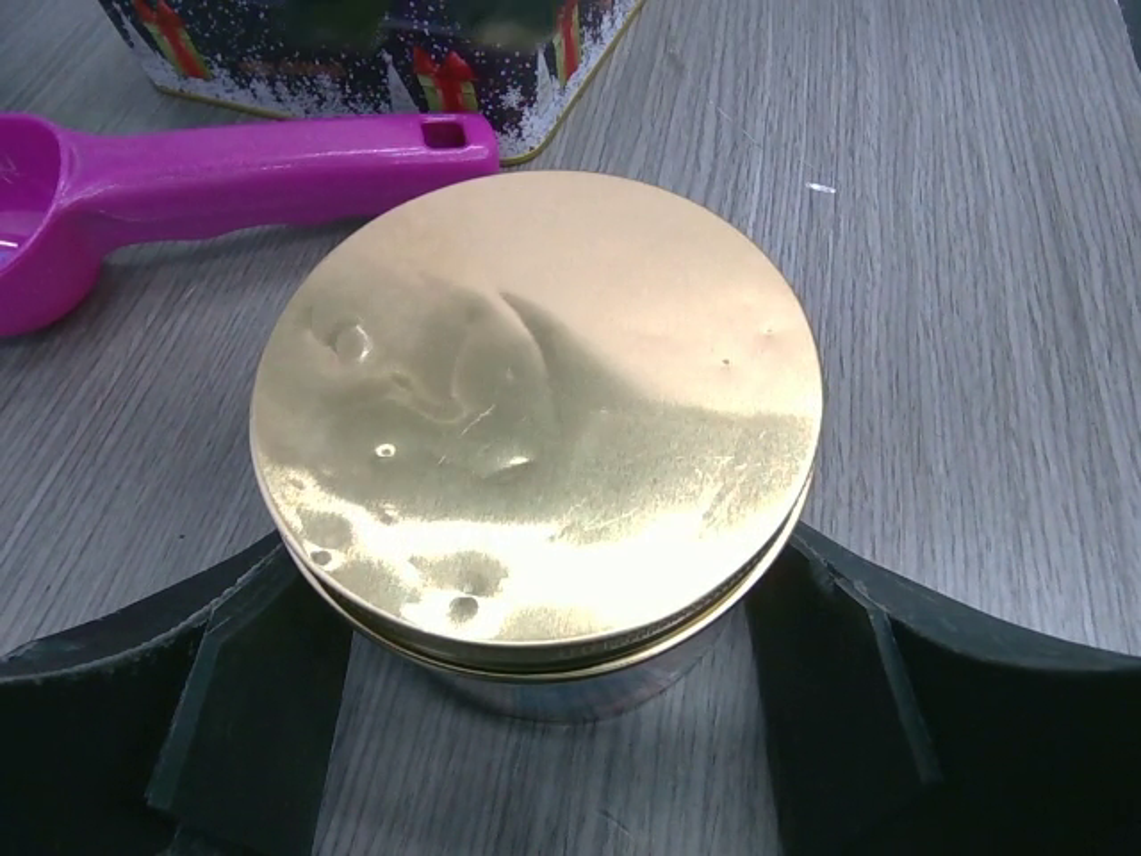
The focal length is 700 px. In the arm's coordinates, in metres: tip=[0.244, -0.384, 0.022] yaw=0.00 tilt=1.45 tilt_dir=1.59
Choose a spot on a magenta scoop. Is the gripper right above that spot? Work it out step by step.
Magenta scoop: pixel (216, 179)
Going straight down, the gripper lands at: (556, 517)
Offset right in the image ≈ -0.088 m
Offset up in the image ≈ 0.089 m
Image right, in the arm's axes = (cos(yaw), sin(yaw)) = (cos(0.00), sin(0.00)) = (1.000, 0.000)
Image up, in the arm's axes = (-sin(yaw), cos(yaw)) = (0.000, 1.000)
Move = offset right · image right + offset up · image up = -0.088 · (1.000, 0.000) + 0.089 · (0.000, 1.000) = (-0.088, 0.089) m
Target = tip + move = (0.244, -0.384) + (-0.088, 0.089) = (0.156, -0.295) m
Length of the move = √((-0.088)² + 0.089²) = 0.125 m
Lined up (within 0.02 m)? 0.125 ≥ 0.02, so no
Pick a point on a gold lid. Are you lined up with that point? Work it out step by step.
Gold lid: pixel (537, 402)
Going straight down, the gripper lands at: (556, 517)
Offset right in the image ≈ 0.005 m (measured parallel to the ground, though from here the point appears left of the landing spot)
Offset up in the image ≈ -0.012 m (measured parallel to the ground, though from here the point appears above the landing spot)
Image right, in the arm's axes = (cos(yaw), sin(yaw)) = (cos(0.00), sin(0.00)) = (1.000, 0.000)
Image up, in the arm's axes = (-sin(yaw), cos(yaw)) = (0.000, 1.000)
Move = offset right · image right + offset up · image up = 0.005 · (1.000, 0.000) + (-0.012) · (0.000, 1.000) = (0.005, -0.012) m
Target = tip + move = (0.244, -0.384) + (0.005, -0.012) = (0.249, -0.396) m
Length of the move = √(0.005² + (-0.012)²) = 0.013 m
Lined up (within 0.02 m)? 0.013 < 0.02, so yes
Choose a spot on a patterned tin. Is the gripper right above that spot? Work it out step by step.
Patterned tin: pixel (359, 61)
Going straight down, the gripper lands at: (556, 517)
Offset right in the image ≈ -0.058 m
Offset up in the image ≈ 0.143 m
Image right, in the arm's axes = (cos(yaw), sin(yaw)) = (cos(0.00), sin(0.00)) = (1.000, 0.000)
Image up, in the arm's axes = (-sin(yaw), cos(yaw)) = (0.000, 1.000)
Move = offset right · image right + offset up · image up = -0.058 · (1.000, 0.000) + 0.143 · (0.000, 1.000) = (-0.058, 0.143) m
Target = tip + move = (0.244, -0.384) + (-0.058, 0.143) = (0.186, -0.241) m
Length of the move = √((-0.058)² + 0.143²) = 0.154 m
Lined up (within 0.02 m)? 0.154 ≥ 0.02, so no
